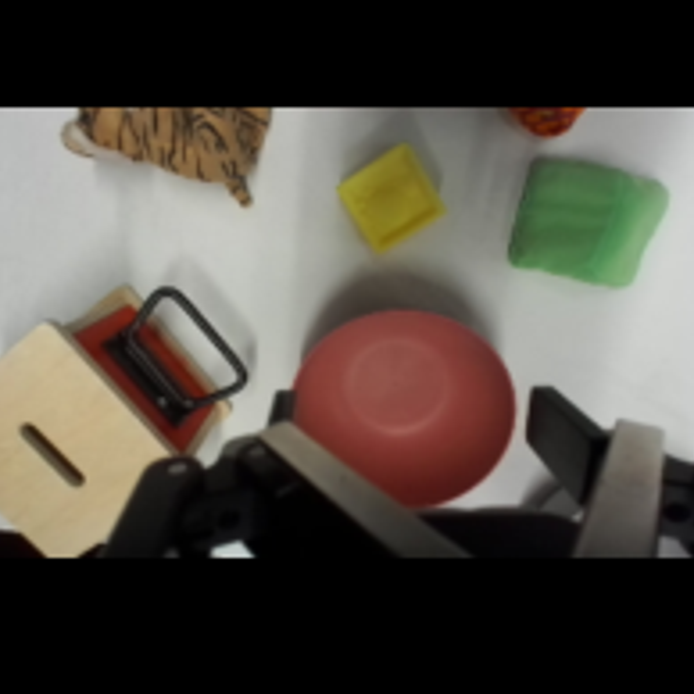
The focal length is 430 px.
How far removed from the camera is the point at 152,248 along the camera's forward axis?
0.36 meters

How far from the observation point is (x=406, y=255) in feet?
1.17

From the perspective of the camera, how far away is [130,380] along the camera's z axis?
0.32m

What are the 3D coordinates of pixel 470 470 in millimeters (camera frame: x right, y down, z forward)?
(101, 102, 364)

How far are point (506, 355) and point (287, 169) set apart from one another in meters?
0.24

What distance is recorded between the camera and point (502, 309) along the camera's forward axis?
368 mm

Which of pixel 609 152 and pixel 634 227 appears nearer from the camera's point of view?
pixel 634 227

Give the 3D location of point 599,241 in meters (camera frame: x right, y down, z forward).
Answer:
(0.171, -0.072, 0.302)

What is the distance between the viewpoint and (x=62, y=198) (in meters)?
0.35

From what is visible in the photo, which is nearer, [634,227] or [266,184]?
[634,227]

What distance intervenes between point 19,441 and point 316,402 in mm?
222

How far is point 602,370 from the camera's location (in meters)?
0.38

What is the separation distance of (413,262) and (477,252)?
0.169 feet

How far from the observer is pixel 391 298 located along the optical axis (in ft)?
1.21

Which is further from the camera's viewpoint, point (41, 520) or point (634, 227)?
point (41, 520)

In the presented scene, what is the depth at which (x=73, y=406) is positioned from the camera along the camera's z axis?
295 mm

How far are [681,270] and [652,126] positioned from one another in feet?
0.37

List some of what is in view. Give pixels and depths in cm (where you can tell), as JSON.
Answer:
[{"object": "bowl", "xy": [406, 406], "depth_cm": 39.5}, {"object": "tiger-striped toy", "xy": [177, 137], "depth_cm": 27.5}, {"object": "ball", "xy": [545, 119]}]
